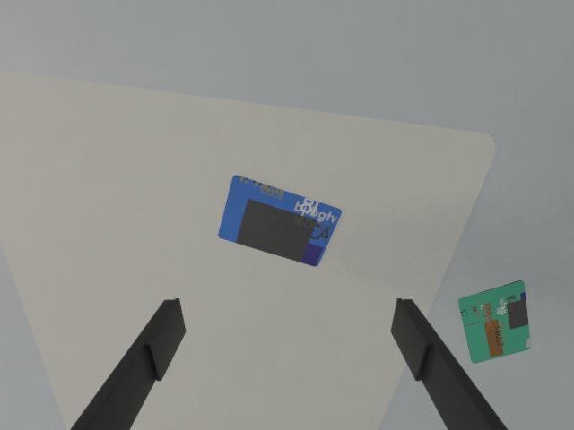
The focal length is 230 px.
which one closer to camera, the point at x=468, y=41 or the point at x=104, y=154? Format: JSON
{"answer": "point at x=468, y=41"}
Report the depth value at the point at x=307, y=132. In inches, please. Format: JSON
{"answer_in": 6.2}
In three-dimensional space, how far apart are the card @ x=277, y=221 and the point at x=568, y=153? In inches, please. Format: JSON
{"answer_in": 8.2}
